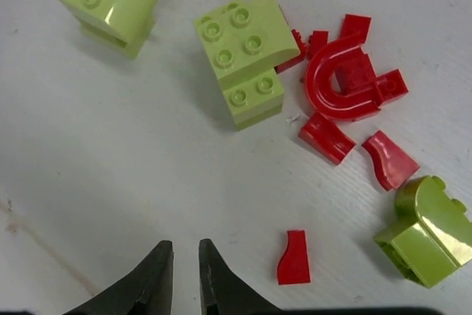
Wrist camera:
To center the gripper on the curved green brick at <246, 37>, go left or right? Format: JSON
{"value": "right"}
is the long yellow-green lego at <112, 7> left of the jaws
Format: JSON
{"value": true}
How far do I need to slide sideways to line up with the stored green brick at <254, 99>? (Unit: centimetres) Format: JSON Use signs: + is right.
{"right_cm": 3.7}
